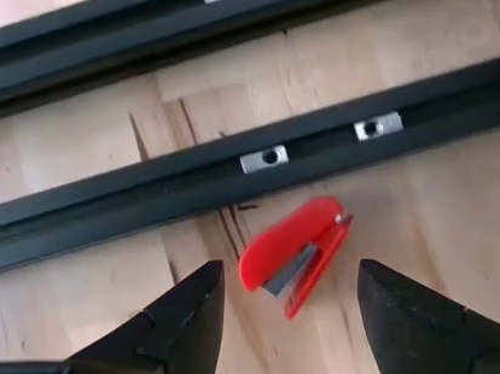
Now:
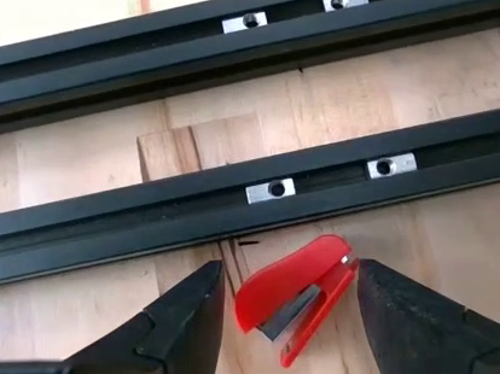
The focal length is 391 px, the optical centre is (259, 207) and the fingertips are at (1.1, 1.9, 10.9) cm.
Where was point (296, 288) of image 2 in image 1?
[294, 249]
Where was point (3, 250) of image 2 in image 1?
[17, 234]
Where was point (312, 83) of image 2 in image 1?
[297, 46]
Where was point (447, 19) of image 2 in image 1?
out of view
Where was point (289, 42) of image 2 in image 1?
[270, 8]
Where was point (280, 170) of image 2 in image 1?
[272, 139]
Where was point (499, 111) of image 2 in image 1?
[481, 65]
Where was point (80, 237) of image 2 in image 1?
[88, 216]
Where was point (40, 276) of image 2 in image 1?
[55, 256]
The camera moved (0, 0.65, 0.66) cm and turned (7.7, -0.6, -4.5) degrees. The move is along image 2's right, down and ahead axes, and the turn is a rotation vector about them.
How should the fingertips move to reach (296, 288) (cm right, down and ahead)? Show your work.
In image 1: (294, 249)
Lens distortion: small
Without the rotation = (294, 249) rotated by (-7.7, 0.6, 4.5) degrees = (293, 306)
Shift in y = 306 − 288 = 18 px
Pixels from centre = 306 − 207 = 99 px
Depth = (focal length × move down − pixels from centre × move ahead) ÷ shift = (391 × 0.65 − 99 × 0.66) ÷ 18 = (254.15 − 65.34) ÷ 18 = 188.81 ÷ 18 = 10.5 cm
Right of the camera = (x − centre x) × depth ÷ focal length = (296 − 259) × 10.5 ÷ 391 = 1.0 cm
Down from the camera = (y − centre y) × depth ÷ focal length = (288 − 207) × 10.5 ÷ 391 = 2.2 cm
From the fingertips = (right, down, depth) − fingertips = (1.0, 2.2, 10.5) − (1.1, 1.9, 10.9) = (-0.1, 0.3, -0.4) cm
Between the fingers? yes
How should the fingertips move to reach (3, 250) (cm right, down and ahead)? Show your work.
In image 1: (17, 234)
Lens distortion: small
Without the rotation = (17, 234) rotated by (-7.7, 0.6, 4.5) degrees = (16, 268)
Shift in y = 268 − 250 = 18 px
Pixels from centre = 268 − 207 = 61 px
Depth = (focal length × move down − pixels from centre × move ahead) ÷ shift = (391 × 0.65 − 61 × 0.66) ÷ 18 = (254.15 − 40.26) ÷ 18 = 213.89 ÷ 18 = 11.9 cm
Right of the camera = (x − centre x) × depth ÷ focal length = (3 − 259) × 11.9 ÷ 391 = -7.8 cm
Down from the camera = (y − centre y) × depth ÷ focal length = (250 − 207) × 11.9 ÷ 391 = 1.3 cm
From the fingertips = (right, down, depth) − fingertips = (-7.8, 1.3, 11.9) − (1.1, 1.9, 10.9) = (-8.9, -0.6, 1.0) cm
Between the fingers? no
